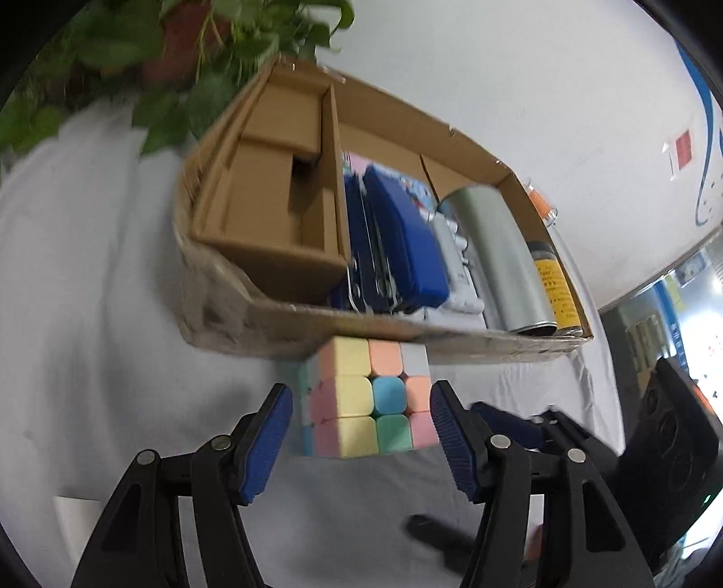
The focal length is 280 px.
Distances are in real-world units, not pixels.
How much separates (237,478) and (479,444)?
0.08 meters

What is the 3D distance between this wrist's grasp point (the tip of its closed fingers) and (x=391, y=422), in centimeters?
2.7

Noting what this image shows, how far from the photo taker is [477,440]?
0.08 meters

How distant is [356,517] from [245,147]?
285mm

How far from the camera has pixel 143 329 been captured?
0.15 metres

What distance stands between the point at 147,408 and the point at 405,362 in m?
0.16

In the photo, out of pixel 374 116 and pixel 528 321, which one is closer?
pixel 528 321

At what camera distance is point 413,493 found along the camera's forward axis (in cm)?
18.4

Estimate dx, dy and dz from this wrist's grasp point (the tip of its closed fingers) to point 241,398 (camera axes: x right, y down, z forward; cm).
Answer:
(-7.9, 2.2, 3.2)

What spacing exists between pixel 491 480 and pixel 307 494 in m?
0.13

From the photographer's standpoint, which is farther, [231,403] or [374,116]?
[374,116]

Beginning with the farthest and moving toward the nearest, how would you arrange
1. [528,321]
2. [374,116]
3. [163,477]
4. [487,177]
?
1. [487,177]
2. [374,116]
3. [528,321]
4. [163,477]

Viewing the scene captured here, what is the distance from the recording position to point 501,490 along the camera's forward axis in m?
0.06

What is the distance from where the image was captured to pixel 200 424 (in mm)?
142

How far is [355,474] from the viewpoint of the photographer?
173mm

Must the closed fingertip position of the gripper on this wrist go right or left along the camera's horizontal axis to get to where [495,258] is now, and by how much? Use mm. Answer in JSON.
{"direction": "right", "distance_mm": 137}

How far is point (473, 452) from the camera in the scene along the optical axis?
7.9 cm

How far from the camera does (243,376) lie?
17.0cm

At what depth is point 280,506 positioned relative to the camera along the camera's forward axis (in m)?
0.14

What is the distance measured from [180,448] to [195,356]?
62 mm

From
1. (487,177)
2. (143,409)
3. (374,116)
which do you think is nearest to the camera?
(143,409)

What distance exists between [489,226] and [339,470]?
27.5 centimetres

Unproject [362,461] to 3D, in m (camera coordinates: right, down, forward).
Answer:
(-0.001, 0.107, 0.181)

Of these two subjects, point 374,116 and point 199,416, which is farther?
point 374,116

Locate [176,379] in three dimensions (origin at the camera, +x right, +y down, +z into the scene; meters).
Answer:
(-0.119, 0.043, 0.147)

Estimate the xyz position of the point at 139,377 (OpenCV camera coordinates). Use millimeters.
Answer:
(-144, 42, 133)

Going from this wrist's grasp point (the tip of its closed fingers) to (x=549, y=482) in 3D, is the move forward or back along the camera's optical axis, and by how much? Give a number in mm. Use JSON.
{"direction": "back", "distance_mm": 66}
